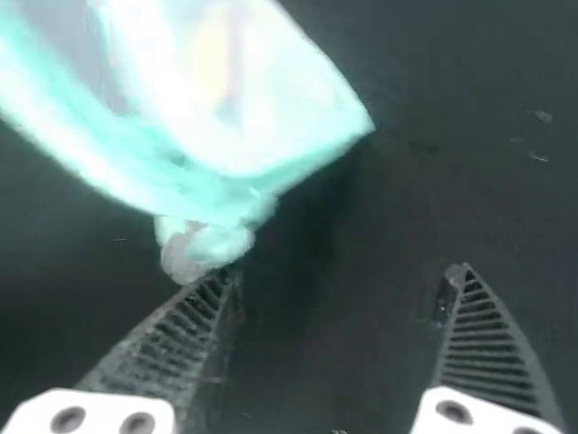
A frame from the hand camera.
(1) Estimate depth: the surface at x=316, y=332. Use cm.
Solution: about 22 cm
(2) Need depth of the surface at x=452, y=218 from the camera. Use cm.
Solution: about 25 cm
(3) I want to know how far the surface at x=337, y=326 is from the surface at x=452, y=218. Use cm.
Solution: about 10 cm
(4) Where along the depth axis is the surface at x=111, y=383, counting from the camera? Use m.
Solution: about 0.08 m
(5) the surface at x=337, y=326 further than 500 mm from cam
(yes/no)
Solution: no
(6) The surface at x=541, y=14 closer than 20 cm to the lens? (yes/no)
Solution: no
